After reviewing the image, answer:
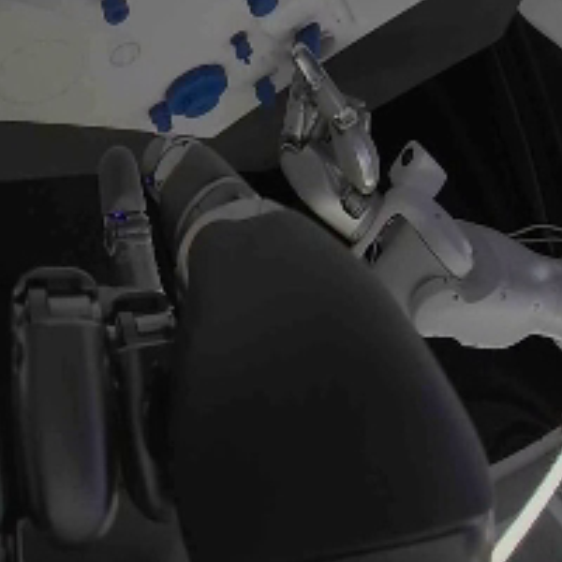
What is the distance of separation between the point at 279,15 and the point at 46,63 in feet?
0.585

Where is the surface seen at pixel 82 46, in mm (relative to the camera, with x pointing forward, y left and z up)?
(198, 123, 120)

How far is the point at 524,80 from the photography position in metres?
1.223

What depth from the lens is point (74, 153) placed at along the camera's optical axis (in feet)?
1.108

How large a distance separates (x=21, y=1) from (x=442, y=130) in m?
1.299

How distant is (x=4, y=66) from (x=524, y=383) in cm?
145.4

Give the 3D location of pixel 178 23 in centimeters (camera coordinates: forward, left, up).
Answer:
(22.9, 6.7, 14.2)

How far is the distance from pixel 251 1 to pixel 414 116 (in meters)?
1.169

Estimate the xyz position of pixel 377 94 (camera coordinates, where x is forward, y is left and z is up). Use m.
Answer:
(0.675, -0.191, 0.277)

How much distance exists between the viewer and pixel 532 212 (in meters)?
1.229

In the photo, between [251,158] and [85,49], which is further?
[251,158]

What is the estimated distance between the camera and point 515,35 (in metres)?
1.223

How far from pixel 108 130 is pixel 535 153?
1.462 meters

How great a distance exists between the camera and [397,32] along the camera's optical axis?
428 millimetres

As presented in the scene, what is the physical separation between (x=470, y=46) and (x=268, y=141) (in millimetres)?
413

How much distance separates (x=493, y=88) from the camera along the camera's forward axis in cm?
120.1

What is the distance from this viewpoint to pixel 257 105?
0.461 metres

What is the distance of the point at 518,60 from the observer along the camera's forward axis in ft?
4.008

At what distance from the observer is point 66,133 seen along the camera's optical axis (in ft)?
0.961
